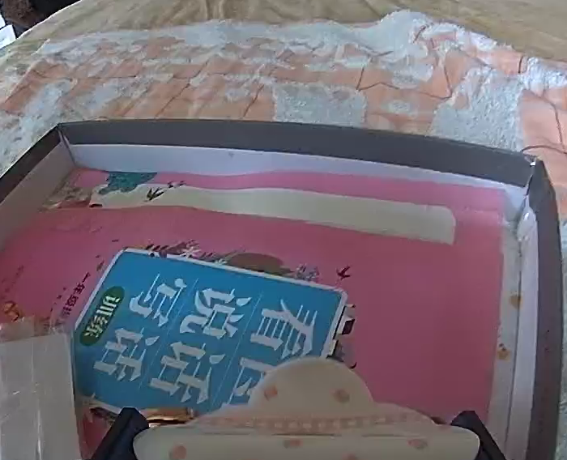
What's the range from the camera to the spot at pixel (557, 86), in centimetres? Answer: 29.3
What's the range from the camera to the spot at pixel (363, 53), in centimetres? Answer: 41.6
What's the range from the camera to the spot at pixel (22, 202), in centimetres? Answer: 29.5
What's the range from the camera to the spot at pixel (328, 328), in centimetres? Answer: 20.2
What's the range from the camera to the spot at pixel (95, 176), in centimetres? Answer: 32.5
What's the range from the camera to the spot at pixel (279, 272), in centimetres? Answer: 22.9
